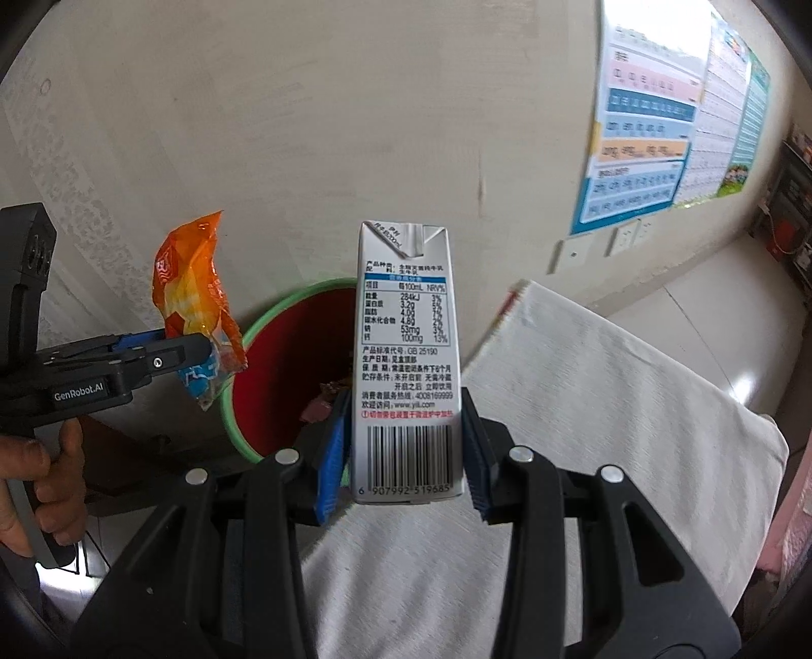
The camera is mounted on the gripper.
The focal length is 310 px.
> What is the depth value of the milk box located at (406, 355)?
4.3 in
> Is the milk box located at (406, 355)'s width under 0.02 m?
no
